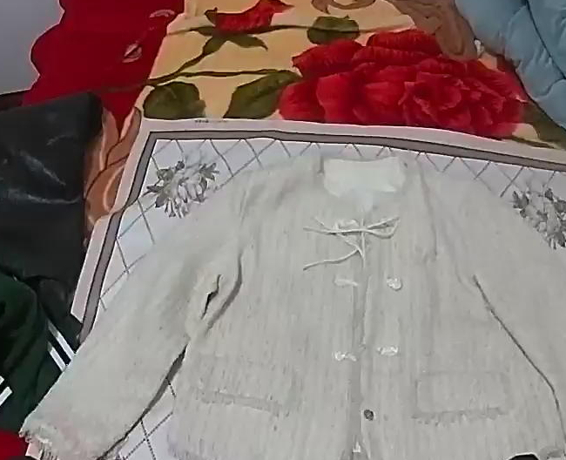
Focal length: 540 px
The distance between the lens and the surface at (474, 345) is 30.7 in.
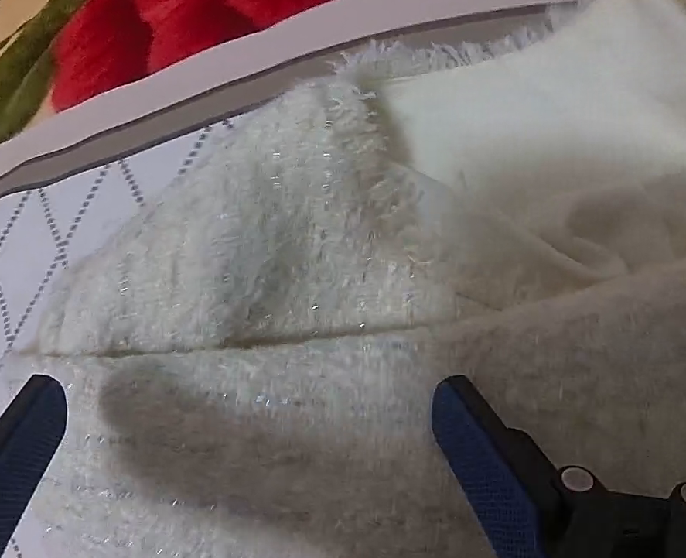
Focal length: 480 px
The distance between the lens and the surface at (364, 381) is 5.8 in.
